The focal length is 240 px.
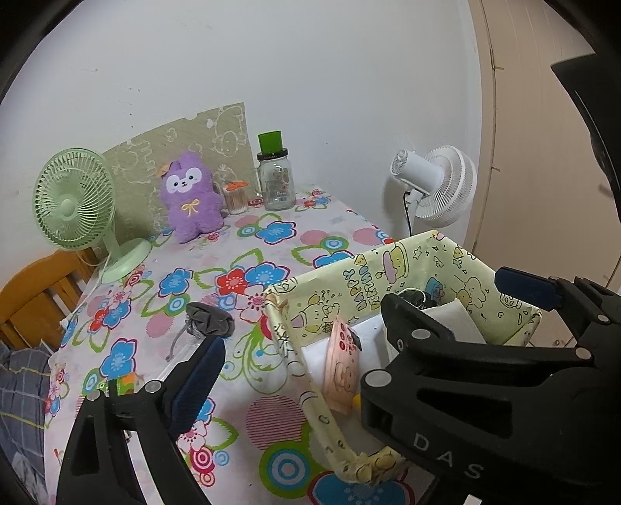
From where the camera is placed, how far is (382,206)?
861 millimetres

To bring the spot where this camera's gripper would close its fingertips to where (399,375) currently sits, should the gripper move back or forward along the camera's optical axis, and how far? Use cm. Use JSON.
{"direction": "back", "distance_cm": 6.9}

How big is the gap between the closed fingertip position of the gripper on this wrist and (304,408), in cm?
4.3

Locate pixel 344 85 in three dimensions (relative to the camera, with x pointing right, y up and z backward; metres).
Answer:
(0.094, 0.560, -0.554)

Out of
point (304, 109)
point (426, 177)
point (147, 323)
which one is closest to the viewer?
point (147, 323)

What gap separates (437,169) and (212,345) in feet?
2.538

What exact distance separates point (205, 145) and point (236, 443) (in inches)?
25.09

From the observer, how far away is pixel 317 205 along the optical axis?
1.829 feet

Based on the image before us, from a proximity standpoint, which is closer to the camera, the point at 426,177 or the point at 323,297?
the point at 323,297

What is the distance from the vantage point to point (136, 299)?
356 millimetres

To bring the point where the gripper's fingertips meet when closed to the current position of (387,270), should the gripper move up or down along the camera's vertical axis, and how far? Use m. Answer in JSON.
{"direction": "up", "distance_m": 0.036}

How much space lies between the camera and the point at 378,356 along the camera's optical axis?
0.761ft

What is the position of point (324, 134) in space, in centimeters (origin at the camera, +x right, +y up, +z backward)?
(3.3, 40.8, -63.1)

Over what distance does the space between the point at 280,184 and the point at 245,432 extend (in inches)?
19.18

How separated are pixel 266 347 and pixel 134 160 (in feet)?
1.943

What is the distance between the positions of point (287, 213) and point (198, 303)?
344 millimetres

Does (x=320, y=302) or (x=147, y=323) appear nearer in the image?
(x=320, y=302)

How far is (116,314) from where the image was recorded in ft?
1.071

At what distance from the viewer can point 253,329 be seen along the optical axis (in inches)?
11.25

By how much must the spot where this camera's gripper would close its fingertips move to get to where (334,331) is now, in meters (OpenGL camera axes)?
(0.020, -0.021, -0.088)

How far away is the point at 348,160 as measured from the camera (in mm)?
707

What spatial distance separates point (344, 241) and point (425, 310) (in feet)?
0.792

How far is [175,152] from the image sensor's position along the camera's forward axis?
1.611ft

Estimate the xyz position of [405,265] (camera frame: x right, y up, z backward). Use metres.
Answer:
(0.097, 0.007, -0.238)

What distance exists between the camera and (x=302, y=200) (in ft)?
1.946

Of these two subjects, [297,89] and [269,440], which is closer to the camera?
[269,440]

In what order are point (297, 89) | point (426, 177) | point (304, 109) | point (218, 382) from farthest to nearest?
point (426, 177), point (304, 109), point (297, 89), point (218, 382)
